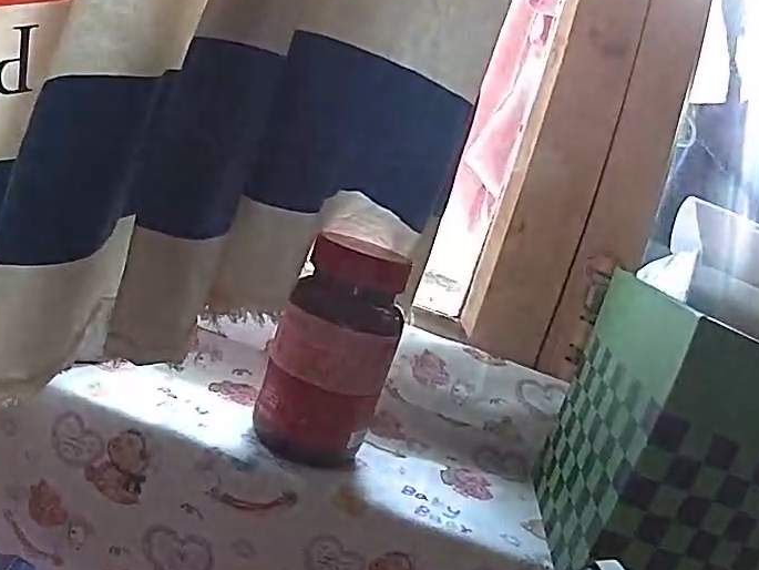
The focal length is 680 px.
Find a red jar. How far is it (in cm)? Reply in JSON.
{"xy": [331, 355], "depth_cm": 30.3}
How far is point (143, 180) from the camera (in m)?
0.215
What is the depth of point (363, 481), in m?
0.317
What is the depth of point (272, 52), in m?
0.205
